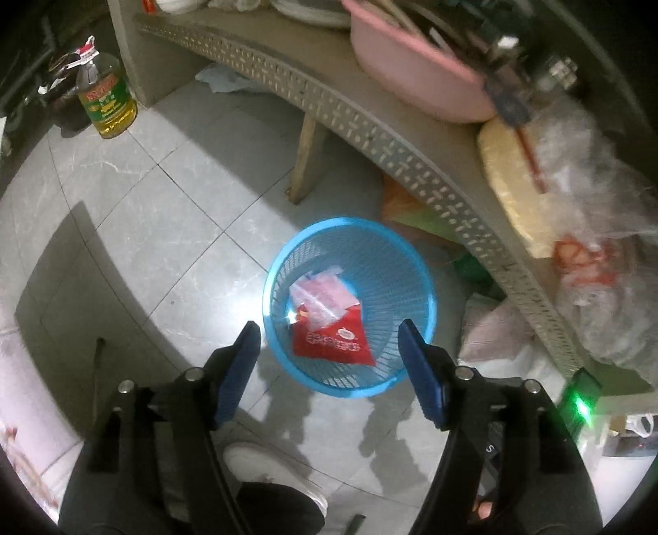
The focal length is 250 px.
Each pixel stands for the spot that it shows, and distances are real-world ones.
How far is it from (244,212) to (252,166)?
0.425 ft

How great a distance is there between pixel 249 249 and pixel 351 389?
362 millimetres

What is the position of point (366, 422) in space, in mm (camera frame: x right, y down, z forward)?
(83, 369, 494)

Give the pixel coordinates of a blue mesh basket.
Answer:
(284, 264)

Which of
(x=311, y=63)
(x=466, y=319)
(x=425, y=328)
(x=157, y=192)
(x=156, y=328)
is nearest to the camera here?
(x=311, y=63)

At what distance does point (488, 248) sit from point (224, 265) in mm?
487

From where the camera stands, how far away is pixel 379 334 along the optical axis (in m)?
0.454

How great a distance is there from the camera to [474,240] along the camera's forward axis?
0.266 m

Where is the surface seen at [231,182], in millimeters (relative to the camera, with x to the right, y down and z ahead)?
(-240, -192, 558)

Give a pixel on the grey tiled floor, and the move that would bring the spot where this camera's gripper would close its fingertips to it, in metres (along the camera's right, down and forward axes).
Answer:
(173, 214), offset (-0.370, -0.147, 0.376)

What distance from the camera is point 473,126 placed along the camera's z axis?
0.268m

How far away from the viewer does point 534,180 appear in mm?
126

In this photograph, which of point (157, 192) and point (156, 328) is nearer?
point (156, 328)

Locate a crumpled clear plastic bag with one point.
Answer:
[317,296]

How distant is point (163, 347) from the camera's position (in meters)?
0.434

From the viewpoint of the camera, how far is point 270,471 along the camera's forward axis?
1.227 feet

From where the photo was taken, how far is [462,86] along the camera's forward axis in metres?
0.172

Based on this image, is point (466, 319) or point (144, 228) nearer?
point (144, 228)

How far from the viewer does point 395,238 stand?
0.370m

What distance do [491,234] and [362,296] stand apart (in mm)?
325
